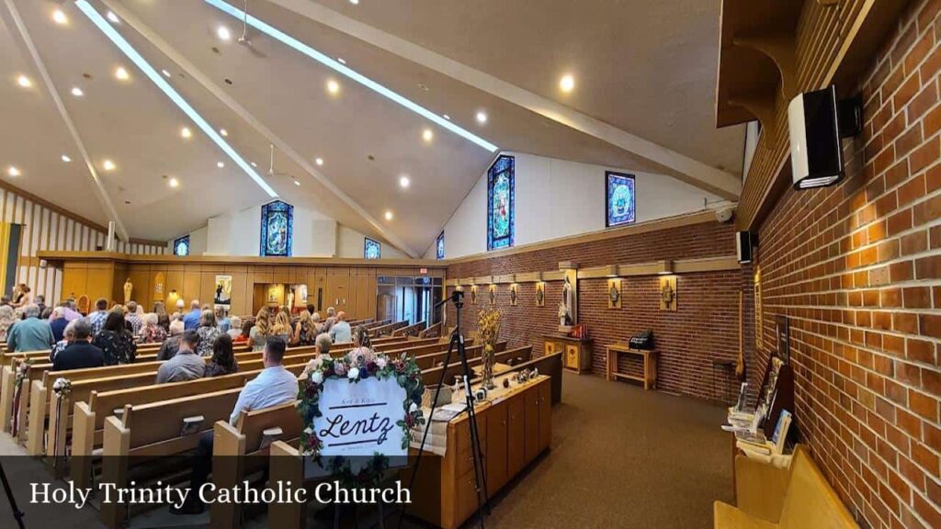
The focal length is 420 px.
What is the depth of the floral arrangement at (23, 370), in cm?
427.7
